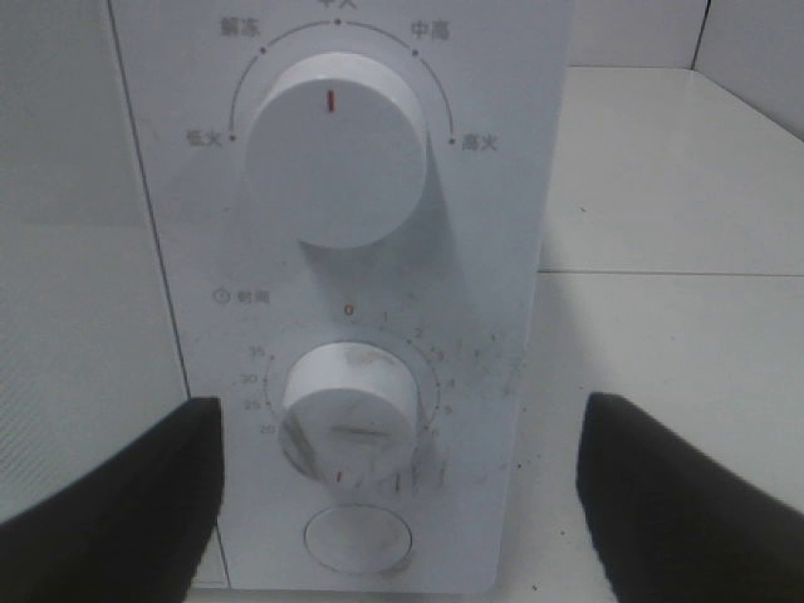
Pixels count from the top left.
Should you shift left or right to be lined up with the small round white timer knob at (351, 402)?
Left.
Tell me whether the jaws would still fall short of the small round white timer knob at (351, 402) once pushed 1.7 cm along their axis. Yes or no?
yes
